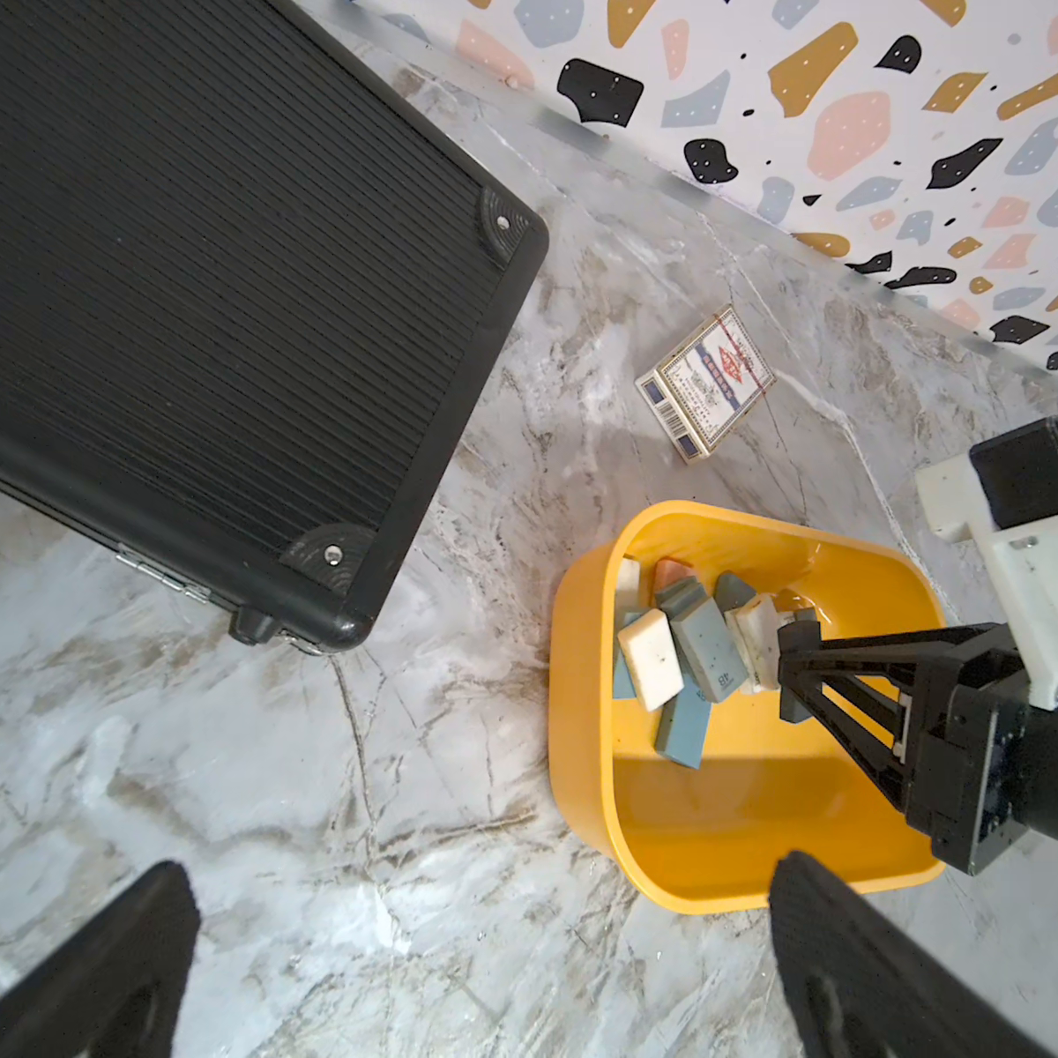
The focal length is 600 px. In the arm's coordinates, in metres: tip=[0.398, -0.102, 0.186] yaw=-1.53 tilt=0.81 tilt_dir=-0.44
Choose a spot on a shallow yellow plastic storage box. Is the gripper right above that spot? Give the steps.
Shallow yellow plastic storage box: at (696, 831)
Spot straight below the gripper: (303, 771)
Offset right in the image ~ 0.205 m
Offset up in the image ~ -0.038 m
Image right, in the arm's axes = (cos(yaw), sin(yaw)) = (cos(-1.53), sin(-1.53)) = (0.041, -0.999)
Image up, in the arm's axes = (-sin(yaw), cos(yaw)) = (0.999, 0.041)
Move = offset right * image right + offset up * image up = 0.205 * (0.041, -0.999) + (-0.038) * (0.999, 0.041) = (-0.030, -0.206) m
Goal = tip + move = (0.398, -0.102) + (-0.030, -0.206) = (0.368, -0.308) m
Distance to move = sqrt((-0.030)**2 + (-0.206)**2) = 0.208 m
Lined up (within 0.02 m)? 0.208 >= 0.02, so no
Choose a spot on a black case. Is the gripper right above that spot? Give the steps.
Black case: at (108, 240)
Spot straight below the gripper: (303, 771)
Offset right in the image ~ -0.081 m
Offset up in the image ~ 0.162 m
Image right, in the arm's axes = (cos(yaw), sin(yaw)) = (cos(-1.53), sin(-1.53)) = (0.041, -0.999)
Image up, in the arm's axes = (-sin(yaw), cos(yaw)) = (0.999, 0.041)
Move = offset right * image right + offset up * image up = -0.081 * (0.041, -0.999) + 0.162 * (0.999, 0.041) = (0.159, 0.088) m
Goal = tip + move = (0.398, -0.102) + (0.159, 0.088) = (0.557, -0.014) m
Distance to move = sqrt(0.159**2 + 0.088**2) = 0.182 m
Lined up (within 0.02 m)? 0.182 >= 0.02, so no
